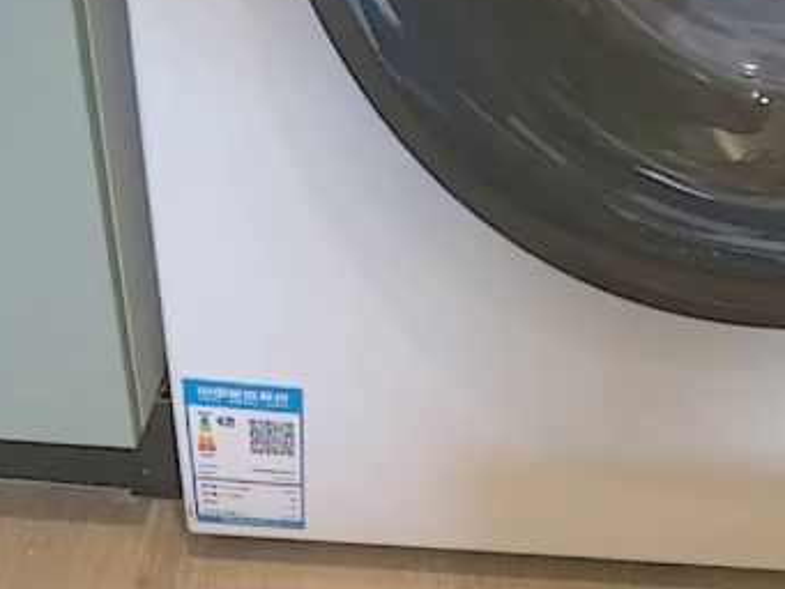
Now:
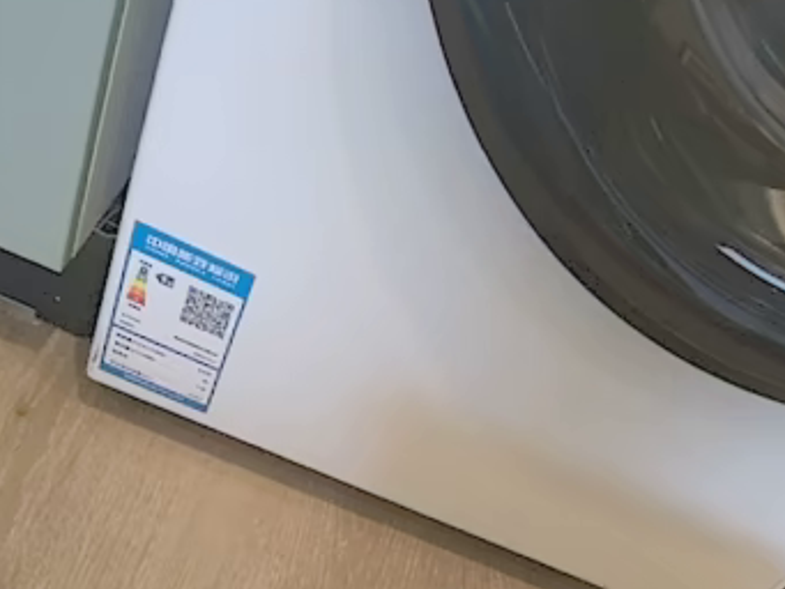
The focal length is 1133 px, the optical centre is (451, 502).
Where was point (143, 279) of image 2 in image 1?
[207, 428]
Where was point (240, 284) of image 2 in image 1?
[291, 401]
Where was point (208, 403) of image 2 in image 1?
[302, 519]
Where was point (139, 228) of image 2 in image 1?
[186, 384]
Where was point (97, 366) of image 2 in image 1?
[196, 520]
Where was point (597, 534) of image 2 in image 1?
[711, 518]
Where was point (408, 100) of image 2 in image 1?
[376, 180]
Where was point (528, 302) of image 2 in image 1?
[557, 322]
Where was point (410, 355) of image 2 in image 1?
[469, 410]
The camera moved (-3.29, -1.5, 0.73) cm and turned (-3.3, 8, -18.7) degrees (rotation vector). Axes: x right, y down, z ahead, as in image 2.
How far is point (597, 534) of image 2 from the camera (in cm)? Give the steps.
Match in image 1: (711, 518)
Lens distortion: small
With the camera's turn undone = (711, 518) rotated by (3.3, -8, 18.7) degrees = (543, 510)
Shift in x = 543 - 597 = -54 px
Pixels from centre = 543 - 451 = 92 px
Depth = (focal length × move right - pixels from centre × move ahead) / shift = (1133 × (-3.29) - 92 × 0.73) / (-54) = (-3727.57 - 67.16) / (-54) = -3794.73 / (-54) = 70.3 cm
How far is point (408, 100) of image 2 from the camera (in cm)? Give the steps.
Match in image 1: (376, 180)
Lens distortion: small
With the camera's turn undone = (376, 180) rotated by (3.3, -8, 18.7) degrees = (337, 71)
Shift in x = 337 - 408 = -71 px
Pixels from centre = 337 - 451 = -114 px
Depth = (focal length × move right - pixels from centre × move ahead) / shift = (1133 × (-3.29) - (-114) × 0.73) / (-71) = (-3727.57 - (-83.22)) / (-71) = -3644.35 / (-71) = 51.3 cm
